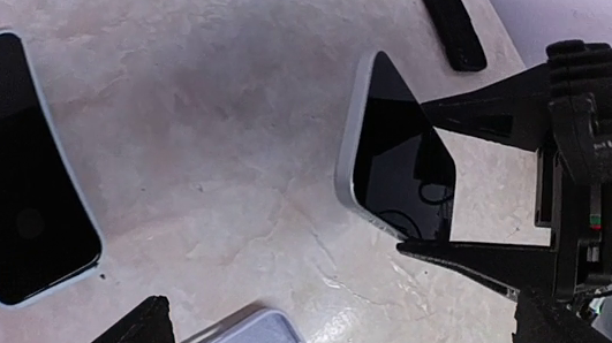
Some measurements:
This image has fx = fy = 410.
The Euclidean distance from the gripper fingertips to the dark phone at pixel (454, 27) is 447 millimeters.
